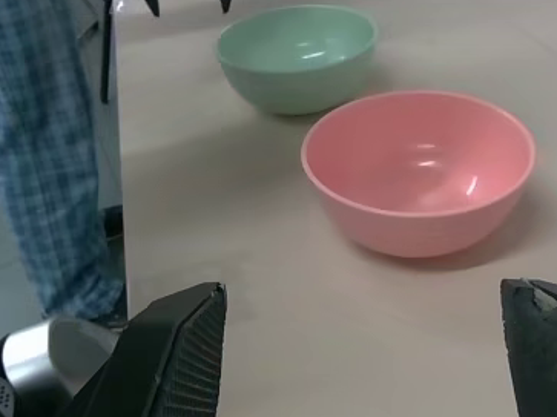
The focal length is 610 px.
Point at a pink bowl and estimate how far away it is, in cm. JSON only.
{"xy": [419, 172], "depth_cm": 38.8}
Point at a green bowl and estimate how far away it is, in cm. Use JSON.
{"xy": [316, 51], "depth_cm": 52.0}
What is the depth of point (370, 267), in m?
0.34
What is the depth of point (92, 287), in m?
1.26
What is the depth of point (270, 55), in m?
0.52
